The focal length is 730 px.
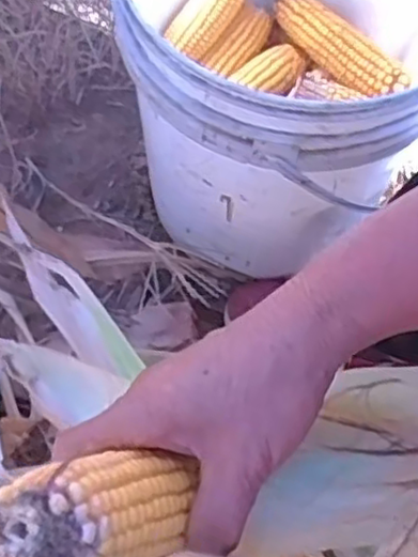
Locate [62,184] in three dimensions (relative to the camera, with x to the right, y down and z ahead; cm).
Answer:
(-17.8, -11.5, 88.2)

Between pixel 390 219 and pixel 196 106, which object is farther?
pixel 196 106

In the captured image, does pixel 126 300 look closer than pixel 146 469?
No

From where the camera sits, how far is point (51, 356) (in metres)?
0.45

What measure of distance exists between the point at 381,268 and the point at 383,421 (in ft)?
0.32

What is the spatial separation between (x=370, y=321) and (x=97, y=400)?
7.24 inches

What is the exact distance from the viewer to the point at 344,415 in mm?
367

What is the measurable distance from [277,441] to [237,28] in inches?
21.40

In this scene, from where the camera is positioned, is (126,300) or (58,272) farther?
(126,300)

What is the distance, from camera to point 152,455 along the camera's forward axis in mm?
316

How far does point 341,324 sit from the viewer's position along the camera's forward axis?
303 millimetres

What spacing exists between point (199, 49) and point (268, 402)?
0.50 meters

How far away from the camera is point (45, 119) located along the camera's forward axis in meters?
0.94

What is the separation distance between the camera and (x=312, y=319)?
0.992 feet

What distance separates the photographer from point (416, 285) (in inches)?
11.93

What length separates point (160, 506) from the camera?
0.982 ft

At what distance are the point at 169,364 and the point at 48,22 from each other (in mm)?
679

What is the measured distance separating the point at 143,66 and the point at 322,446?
31.5cm

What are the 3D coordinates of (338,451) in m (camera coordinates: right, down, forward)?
(0.063, 0.083, 0.360)

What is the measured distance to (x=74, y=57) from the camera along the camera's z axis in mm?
895

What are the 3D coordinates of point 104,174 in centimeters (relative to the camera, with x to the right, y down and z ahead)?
(-12.7, -12.6, 88.0)

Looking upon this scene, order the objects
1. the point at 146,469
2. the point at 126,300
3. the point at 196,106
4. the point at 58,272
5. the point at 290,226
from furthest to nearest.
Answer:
1. the point at 126,300
2. the point at 290,226
3. the point at 196,106
4. the point at 58,272
5. the point at 146,469

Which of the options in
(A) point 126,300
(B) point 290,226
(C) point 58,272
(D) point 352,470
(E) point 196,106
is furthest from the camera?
(A) point 126,300
